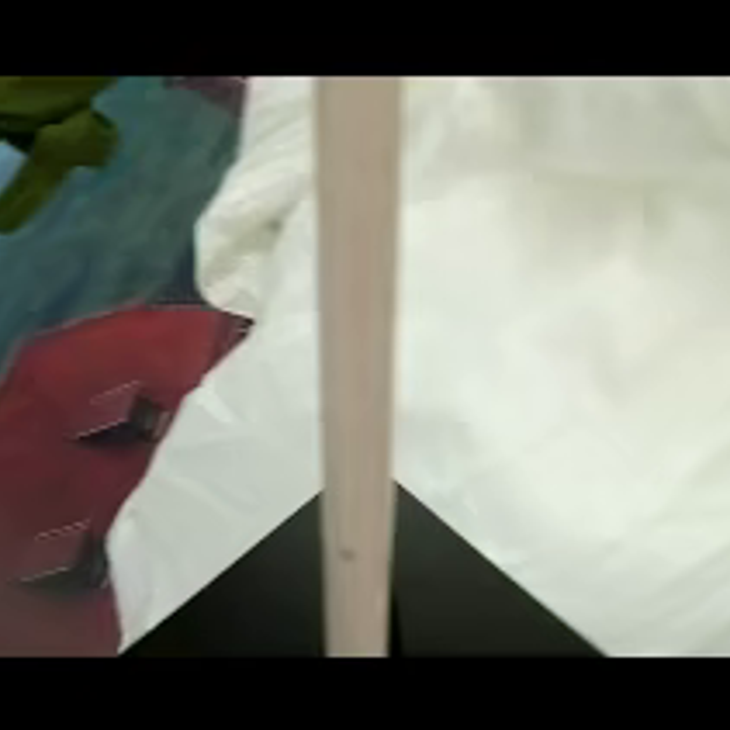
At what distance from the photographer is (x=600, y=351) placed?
12.79 inches

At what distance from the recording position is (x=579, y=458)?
0.319 meters

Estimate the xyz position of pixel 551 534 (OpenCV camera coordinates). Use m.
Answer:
(0.070, 0.064, 0.314)

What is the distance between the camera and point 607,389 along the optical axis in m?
0.323

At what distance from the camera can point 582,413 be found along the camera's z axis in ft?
1.056

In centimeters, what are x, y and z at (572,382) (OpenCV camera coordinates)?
(8.0, 0.7, 32.4)

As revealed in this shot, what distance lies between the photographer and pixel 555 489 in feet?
1.042

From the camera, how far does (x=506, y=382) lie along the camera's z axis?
1.068ft

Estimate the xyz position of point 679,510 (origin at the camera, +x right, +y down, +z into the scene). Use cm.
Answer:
(11.7, 5.4, 31.1)

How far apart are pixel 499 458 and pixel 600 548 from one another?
0.050m

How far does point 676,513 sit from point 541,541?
50 mm

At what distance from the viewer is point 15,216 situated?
50.7 centimetres

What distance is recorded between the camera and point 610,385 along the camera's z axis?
323 millimetres

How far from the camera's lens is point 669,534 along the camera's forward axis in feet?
1.019
